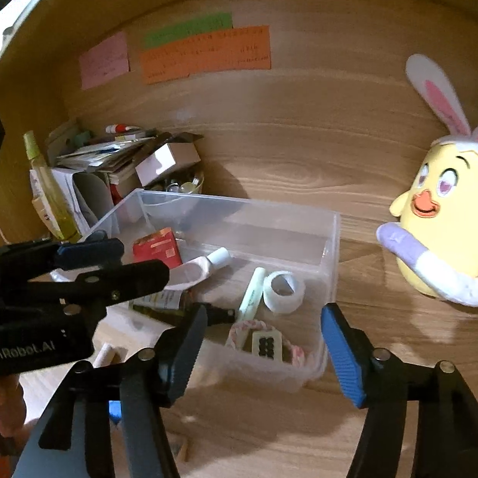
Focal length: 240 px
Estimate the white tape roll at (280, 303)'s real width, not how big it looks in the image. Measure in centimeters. Around 3.8 cm
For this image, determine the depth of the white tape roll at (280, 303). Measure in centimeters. Around 21.4 cm
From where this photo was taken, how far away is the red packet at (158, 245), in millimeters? Around 265 mm
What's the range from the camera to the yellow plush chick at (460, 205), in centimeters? Around 14.9 cm
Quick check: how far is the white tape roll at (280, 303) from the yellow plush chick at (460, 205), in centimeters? Around 19.1 cm
